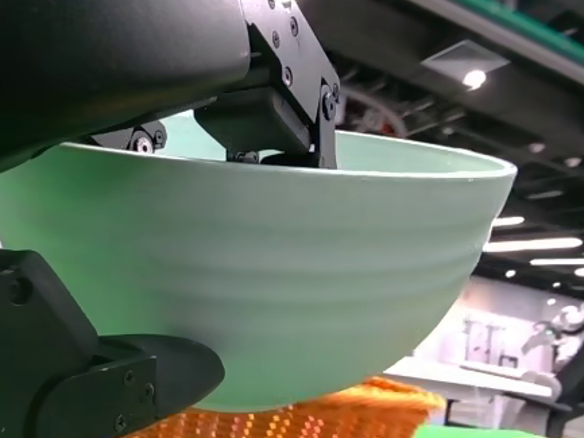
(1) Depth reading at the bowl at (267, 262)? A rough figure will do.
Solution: Roughly 10 centimeters
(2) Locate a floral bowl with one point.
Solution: Not in frame
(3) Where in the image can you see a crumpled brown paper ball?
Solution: No crumpled brown paper ball visible
